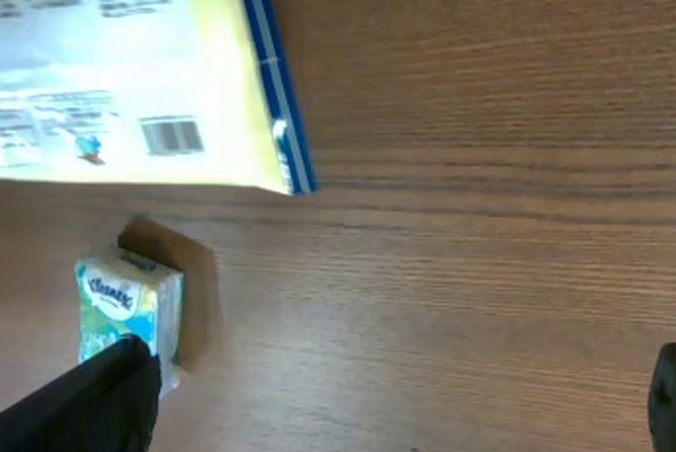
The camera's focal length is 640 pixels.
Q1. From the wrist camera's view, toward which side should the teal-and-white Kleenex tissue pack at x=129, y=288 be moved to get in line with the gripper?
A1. right

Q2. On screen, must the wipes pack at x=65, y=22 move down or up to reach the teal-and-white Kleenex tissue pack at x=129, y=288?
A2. down

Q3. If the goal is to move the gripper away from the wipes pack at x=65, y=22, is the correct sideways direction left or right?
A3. right

